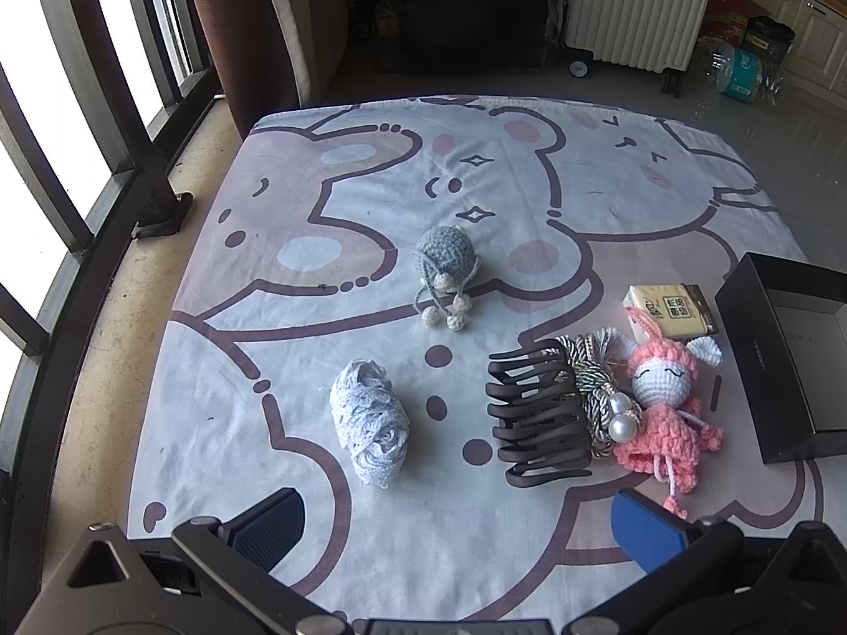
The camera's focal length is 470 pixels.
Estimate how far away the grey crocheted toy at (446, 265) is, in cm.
38.9
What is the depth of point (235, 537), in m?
0.093
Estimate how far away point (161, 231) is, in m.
0.511
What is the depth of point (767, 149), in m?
0.915
